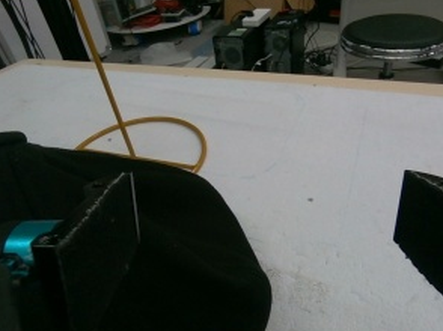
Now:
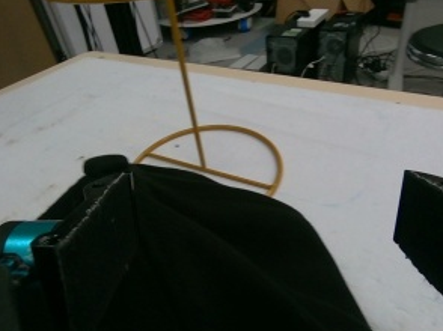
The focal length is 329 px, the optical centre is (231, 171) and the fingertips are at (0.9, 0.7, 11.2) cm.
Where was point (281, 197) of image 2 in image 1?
[203, 175]
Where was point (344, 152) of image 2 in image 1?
[263, 131]
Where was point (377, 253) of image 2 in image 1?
[285, 212]
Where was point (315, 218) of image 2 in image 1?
[232, 190]
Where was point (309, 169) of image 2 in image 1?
[230, 148]
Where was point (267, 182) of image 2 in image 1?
[191, 163]
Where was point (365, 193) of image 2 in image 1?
[278, 164]
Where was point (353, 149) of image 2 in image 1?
[271, 128]
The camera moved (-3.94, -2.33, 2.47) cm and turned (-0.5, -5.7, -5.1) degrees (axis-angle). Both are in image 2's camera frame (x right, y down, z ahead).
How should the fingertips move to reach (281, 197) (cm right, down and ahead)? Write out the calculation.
Same point in image 1: (203, 175)
Lens distortion: small
Corrected for the turn = (203, 175) rotated by (0.5, 5.7, 5.1) degrees = (236, 171)
Parallax in x = 236 - 281 = -45 px
Pixels from centre = 236 - 231 = 5 px
Depth = (focal length · move right - pixels from centre · move ahead) / parallax = (329 · (-3.94) - 5 · 2.47) / (-45) = (-1296.26 - 12.35) / (-45) = -1308.61 / (-45) = 29.1 cm
Right of the camera ≈ 4.3 cm
Down from the camera ≈ 2.4 cm
Offset = (right, down, depth) - fingertips = (4.3, 2.4, 29.1) - (0.9, 0.7, 11.2) = (3.4, 1.7, 17.9) cm
Would the fingertips close on that exact spot? no
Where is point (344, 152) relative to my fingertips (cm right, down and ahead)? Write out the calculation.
Same point in image 1: (263, 131)
Lens distortion: small
Corrected for the turn = (263, 131) rotated by (0.5, 5.7, 5.1) degrees = (300, 132)
Parallax in x = 300 - 344 = -44 px
Pixels from centre = 300 - 231 = 69 px
Depth = (focal length · move right - pixels from centre · move ahead) / parallax = (329 · (-3.94) - 69 · 2.47) / (-44) = (-1296.26 - 170.43) / (-44) = -1466.69 / (-44) = 33.3 cm
Right of the camera = (x - centre x) · depth / focal length = (344 - 231) · 33.3 / 329 = 11.4 cm
Down from the camera = (y - centre y) · depth / focal length = (152 - 171) · 33.3 / 329 = -1.9 cm
Offset = (right, down, depth) - fingertips = (11.4, -1.9, 33.3) - (0.9, 0.7, 11.2) = (10.5, -2.6, 22.1) cm
Would the fingertips close on that exact spot? no
